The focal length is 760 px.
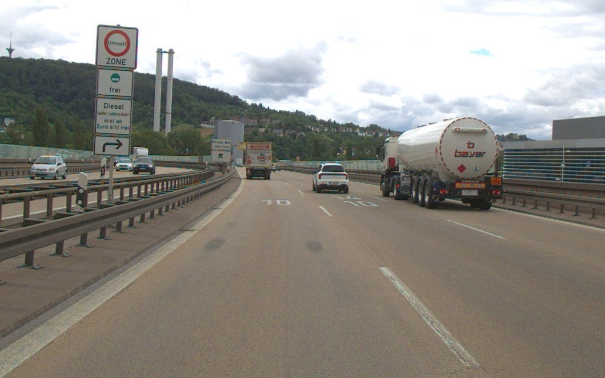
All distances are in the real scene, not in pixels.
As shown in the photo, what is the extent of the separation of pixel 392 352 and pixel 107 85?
11068 millimetres

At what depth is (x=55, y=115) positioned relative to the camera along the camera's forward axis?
15.7m

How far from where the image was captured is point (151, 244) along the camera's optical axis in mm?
14340

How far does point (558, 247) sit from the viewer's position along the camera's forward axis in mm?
15627

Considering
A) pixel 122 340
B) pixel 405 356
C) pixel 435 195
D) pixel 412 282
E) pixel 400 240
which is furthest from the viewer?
pixel 435 195

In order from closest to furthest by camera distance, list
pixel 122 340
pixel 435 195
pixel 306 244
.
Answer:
pixel 122 340 < pixel 306 244 < pixel 435 195

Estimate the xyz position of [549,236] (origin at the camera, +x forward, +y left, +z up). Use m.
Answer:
(18.19, -5.94, -1.09)

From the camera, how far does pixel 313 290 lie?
32.0 feet

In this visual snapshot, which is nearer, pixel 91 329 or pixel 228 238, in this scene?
pixel 91 329

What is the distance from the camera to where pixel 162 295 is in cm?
916

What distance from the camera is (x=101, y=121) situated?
1584 centimetres

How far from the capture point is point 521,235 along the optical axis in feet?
60.7

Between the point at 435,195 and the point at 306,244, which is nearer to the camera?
the point at 306,244

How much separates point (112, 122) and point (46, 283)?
719 cm

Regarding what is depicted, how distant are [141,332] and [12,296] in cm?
186

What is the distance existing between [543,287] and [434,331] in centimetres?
364

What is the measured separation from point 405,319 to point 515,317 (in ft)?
4.05

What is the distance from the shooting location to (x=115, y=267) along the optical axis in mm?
11037

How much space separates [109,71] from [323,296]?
8.57m

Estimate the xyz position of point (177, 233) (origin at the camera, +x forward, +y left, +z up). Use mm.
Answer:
(17211, 2832, -959)

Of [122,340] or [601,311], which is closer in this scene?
[122,340]

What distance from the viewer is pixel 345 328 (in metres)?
7.45

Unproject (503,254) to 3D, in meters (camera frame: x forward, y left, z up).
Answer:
(14.24, -3.77, -1.17)
